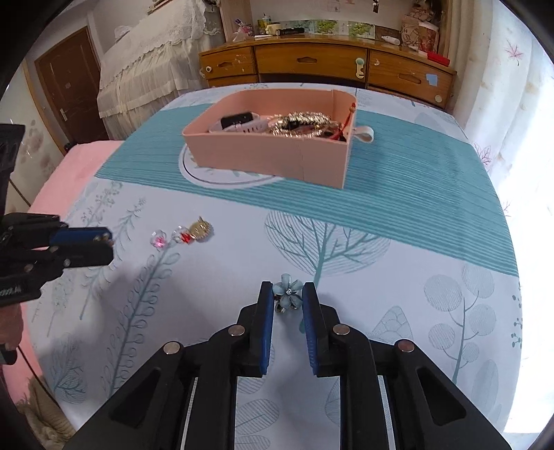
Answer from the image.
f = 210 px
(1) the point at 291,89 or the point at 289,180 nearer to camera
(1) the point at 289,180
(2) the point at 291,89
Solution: (1)
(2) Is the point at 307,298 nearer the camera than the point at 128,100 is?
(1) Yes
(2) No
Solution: (1)
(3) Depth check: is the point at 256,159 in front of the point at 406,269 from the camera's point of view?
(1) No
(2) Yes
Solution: (1)
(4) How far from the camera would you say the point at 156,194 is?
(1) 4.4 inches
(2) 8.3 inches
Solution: (2)
